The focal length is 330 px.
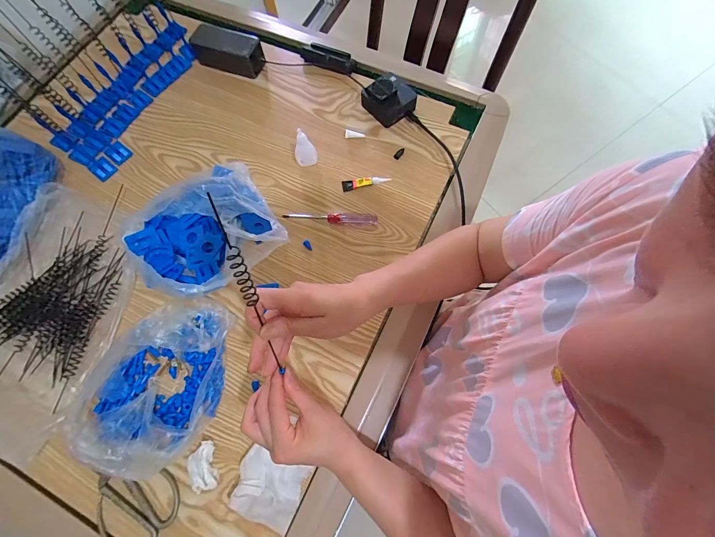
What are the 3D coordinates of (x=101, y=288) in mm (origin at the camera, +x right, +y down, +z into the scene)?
(-396, 31, 511)

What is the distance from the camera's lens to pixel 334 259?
517 millimetres

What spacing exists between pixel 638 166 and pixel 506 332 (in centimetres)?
16.7

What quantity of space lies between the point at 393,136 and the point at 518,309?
405mm

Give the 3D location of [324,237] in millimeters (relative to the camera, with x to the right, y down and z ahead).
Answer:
(-53, -50, 532)

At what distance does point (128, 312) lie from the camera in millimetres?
496

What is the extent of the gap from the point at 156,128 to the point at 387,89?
432mm

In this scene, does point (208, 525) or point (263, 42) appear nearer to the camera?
point (208, 525)

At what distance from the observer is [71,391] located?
1.505 ft

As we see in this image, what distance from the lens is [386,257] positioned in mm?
515

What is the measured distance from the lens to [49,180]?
0.557 meters

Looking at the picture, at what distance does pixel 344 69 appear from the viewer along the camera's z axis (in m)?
0.638

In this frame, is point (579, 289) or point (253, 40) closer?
point (579, 289)

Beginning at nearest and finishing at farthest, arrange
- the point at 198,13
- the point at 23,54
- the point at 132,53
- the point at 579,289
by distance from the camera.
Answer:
1. the point at 579,289
2. the point at 23,54
3. the point at 132,53
4. the point at 198,13

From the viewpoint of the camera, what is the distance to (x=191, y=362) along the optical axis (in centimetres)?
46.2

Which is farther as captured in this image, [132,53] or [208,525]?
[132,53]

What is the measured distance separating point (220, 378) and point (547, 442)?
0.390m

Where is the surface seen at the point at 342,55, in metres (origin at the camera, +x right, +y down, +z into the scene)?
(-0.028, -0.409, 0.634)

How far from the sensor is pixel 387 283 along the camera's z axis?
0.351 meters

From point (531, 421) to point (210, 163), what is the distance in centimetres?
59.7

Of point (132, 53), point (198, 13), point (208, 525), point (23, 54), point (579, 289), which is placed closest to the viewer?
point (579, 289)

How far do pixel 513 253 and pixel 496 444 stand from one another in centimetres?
19.1

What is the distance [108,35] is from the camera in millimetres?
606
